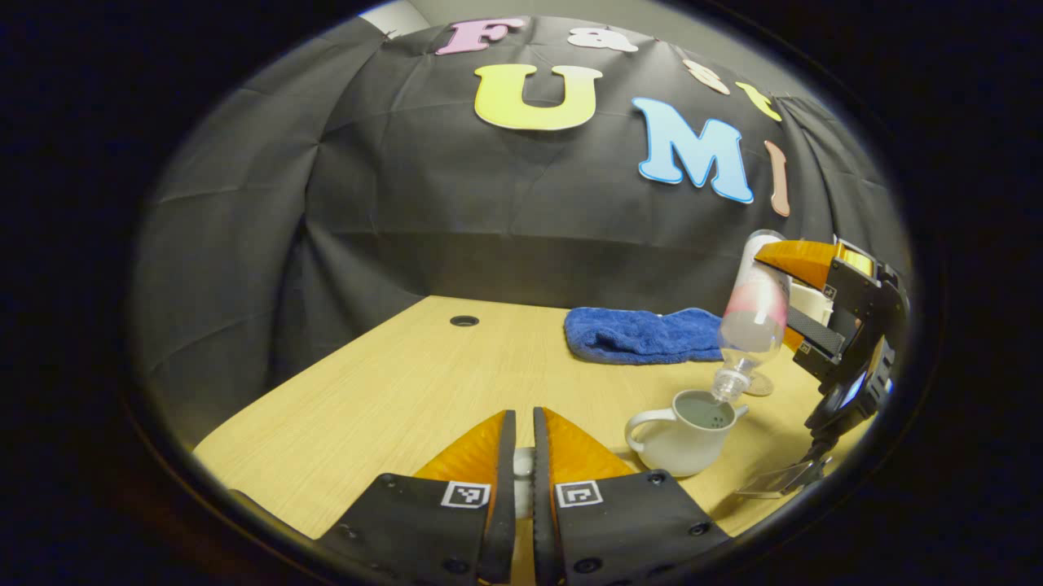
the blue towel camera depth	39.8 cm
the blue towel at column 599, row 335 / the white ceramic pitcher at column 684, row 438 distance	26.5 cm
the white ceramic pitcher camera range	13.8 cm
